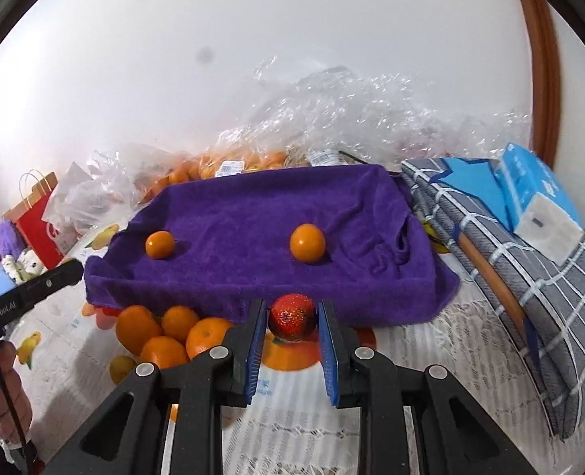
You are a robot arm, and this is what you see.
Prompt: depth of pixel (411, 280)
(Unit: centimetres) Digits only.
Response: 14.8

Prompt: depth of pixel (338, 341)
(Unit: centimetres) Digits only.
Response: 8.1

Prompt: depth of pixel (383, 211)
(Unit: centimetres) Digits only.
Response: 23.1

